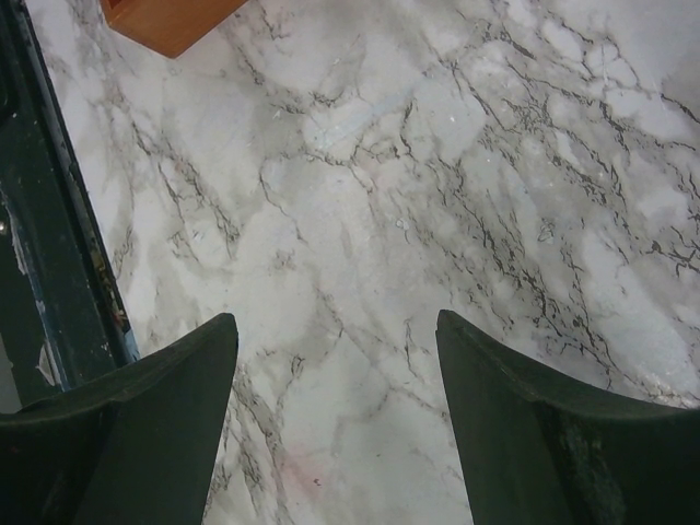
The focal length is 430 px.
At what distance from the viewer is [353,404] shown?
237 mm

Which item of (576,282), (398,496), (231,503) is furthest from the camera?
(231,503)

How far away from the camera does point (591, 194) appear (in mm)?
187

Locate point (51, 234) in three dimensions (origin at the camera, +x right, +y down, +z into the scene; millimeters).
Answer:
(-246, -25, 347)

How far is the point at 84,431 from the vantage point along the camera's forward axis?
65 millimetres

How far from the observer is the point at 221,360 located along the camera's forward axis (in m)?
0.13

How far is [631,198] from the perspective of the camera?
0.18 meters

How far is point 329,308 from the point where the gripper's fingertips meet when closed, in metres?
0.09

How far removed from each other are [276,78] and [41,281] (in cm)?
26.7

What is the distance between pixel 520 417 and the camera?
0.251 feet

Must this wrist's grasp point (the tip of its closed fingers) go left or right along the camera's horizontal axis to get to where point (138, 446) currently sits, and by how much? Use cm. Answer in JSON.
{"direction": "left", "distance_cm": 3.5}

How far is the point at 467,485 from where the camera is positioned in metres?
0.11

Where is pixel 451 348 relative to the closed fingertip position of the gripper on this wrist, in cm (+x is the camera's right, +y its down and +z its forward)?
(3.5, 0.5, -2.2)

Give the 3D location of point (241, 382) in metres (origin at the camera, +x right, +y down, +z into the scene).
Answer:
(-0.070, 0.074, 0.269)

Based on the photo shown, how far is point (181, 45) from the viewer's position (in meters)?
0.28

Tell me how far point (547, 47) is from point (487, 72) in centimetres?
2.7

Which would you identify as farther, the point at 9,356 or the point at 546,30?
the point at 9,356

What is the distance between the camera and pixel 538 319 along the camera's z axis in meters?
0.20

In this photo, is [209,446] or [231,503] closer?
[209,446]

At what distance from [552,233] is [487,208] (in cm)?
3.2

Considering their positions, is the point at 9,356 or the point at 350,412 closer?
the point at 350,412

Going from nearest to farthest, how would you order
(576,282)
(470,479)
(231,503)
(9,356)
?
1. (470,479)
2. (576,282)
3. (231,503)
4. (9,356)

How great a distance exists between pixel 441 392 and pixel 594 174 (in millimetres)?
124

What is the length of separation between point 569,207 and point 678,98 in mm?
58

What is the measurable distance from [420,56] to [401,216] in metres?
0.08

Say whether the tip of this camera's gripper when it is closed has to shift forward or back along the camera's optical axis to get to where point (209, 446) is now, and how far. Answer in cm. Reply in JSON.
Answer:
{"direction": "back", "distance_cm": 3.0}

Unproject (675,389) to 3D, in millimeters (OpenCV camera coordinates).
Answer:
(134, 52, 176)
